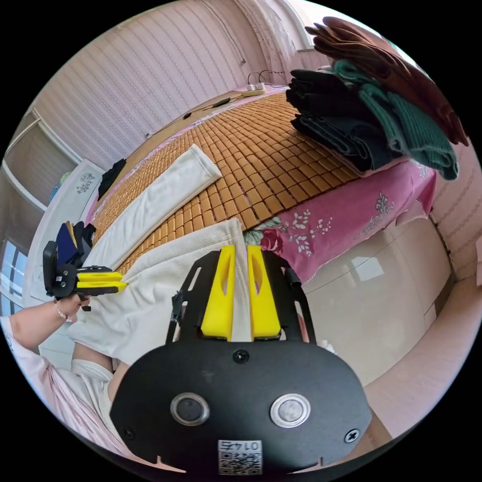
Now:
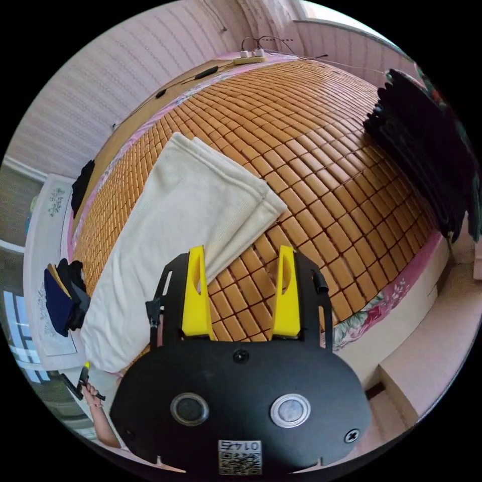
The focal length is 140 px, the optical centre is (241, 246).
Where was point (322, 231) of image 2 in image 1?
[236, 183]
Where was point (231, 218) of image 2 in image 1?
[191, 181]
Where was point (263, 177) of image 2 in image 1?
[216, 163]
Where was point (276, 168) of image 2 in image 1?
[224, 158]
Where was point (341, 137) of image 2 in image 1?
[275, 137]
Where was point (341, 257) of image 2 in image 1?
[244, 194]
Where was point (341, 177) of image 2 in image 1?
[260, 156]
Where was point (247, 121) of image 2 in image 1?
[224, 137]
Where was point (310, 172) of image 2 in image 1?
[242, 157]
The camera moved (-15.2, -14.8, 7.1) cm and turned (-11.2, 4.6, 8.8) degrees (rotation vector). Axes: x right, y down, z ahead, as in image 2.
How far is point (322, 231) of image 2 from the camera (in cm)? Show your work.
Match in image 1: (236, 183)
Lens distortion: too large to triangulate
Depth ≈ 15.6 cm
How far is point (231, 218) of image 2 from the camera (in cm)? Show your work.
Match in image 1: (191, 181)
Lens distortion: too large to triangulate
Depth ≈ 18.3 cm
